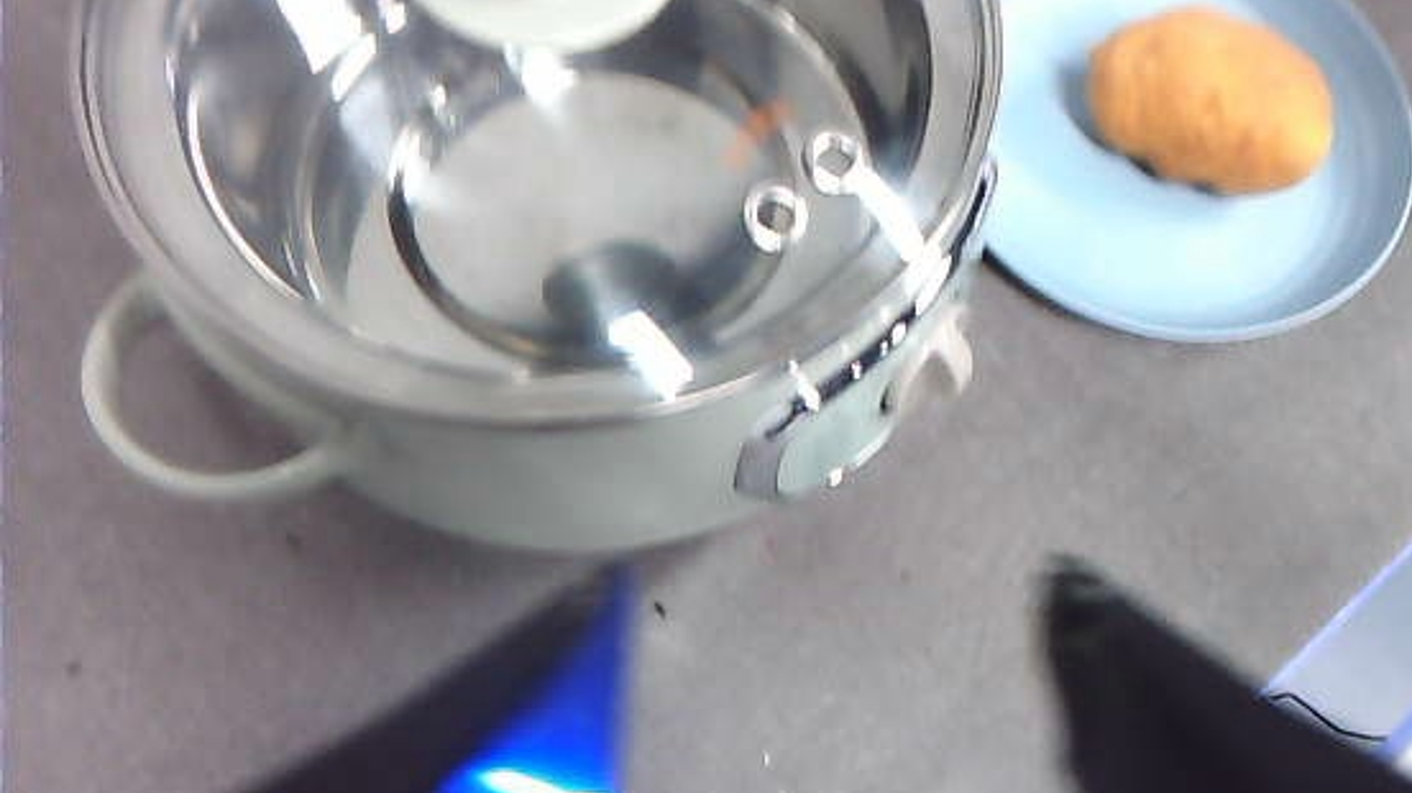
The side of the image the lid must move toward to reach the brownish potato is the right.
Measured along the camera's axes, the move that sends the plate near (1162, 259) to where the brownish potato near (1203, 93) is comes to 1 centimetre to the right, 6 centimetres up and 2 centimetres back.
